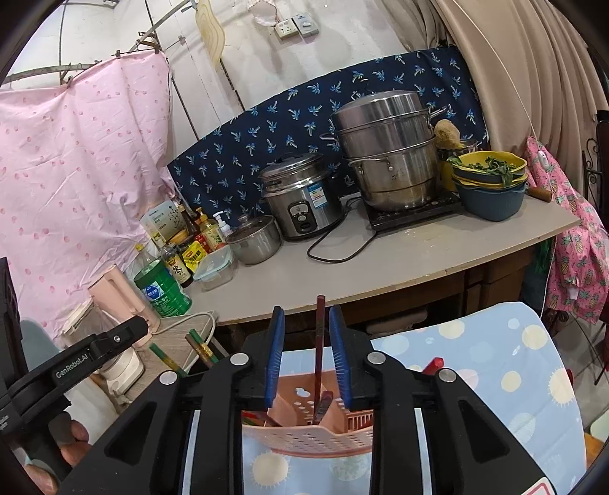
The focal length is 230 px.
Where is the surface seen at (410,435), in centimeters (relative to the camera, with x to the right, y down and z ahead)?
(2.6, 4.6, 4.2)

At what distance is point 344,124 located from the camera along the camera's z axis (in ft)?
1.823

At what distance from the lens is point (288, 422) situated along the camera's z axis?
245mm

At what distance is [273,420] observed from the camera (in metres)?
0.227

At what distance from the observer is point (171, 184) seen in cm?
101.8

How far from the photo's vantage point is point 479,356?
267 mm

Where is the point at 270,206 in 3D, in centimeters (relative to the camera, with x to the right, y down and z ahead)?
(-11.9, -16.6, 78.4)

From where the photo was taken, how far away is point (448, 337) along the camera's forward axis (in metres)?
0.325

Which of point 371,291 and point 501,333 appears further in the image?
point 371,291

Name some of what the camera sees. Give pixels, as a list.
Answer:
- dark red chopstick (319,350)

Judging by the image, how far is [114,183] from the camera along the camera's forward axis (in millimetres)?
692

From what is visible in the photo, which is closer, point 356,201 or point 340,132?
point 340,132

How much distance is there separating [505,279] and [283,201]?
2.491 feet

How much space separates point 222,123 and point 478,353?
4.053 feet

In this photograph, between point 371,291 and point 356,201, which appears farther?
point 356,201

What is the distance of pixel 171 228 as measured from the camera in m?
0.964

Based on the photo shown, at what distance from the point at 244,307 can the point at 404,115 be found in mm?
634

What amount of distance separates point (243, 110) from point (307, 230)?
0.677 metres
